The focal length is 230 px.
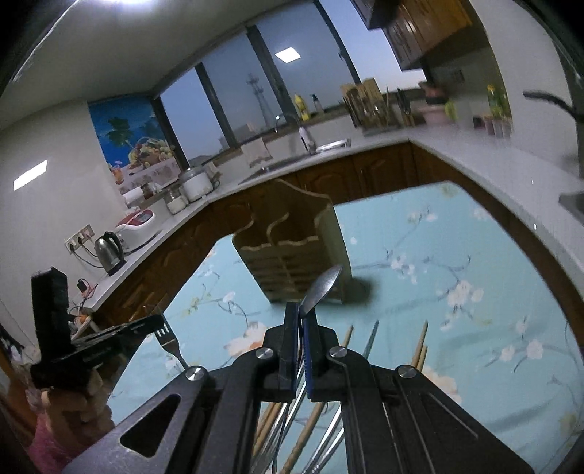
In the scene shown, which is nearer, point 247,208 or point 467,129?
point 467,129

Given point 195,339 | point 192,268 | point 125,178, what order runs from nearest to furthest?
point 195,339, point 192,268, point 125,178

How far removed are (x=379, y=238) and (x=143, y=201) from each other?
1925 millimetres

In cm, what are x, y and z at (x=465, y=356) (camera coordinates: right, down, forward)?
(18.4, 11.6, 17.4)

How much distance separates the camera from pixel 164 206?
177.0cm

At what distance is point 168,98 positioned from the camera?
1.792 m

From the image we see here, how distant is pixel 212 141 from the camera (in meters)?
2.022

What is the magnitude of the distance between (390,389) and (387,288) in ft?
0.899

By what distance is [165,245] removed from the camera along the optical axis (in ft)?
3.907

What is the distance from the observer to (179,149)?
2107 mm

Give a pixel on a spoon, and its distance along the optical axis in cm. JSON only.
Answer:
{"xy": [323, 286], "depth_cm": 11.6}

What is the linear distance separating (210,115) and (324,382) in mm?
2462

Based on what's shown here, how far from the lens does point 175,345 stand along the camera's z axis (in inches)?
8.49

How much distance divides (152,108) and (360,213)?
8.707 ft

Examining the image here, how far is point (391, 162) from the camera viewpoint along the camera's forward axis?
1.141 m

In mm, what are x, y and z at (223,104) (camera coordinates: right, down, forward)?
(-721, -1445, 1799)

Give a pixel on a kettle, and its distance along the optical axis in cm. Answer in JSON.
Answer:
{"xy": [109, 252], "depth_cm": 95.0}

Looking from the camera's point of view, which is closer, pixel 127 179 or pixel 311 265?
pixel 311 265

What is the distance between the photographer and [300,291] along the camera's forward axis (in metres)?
0.347
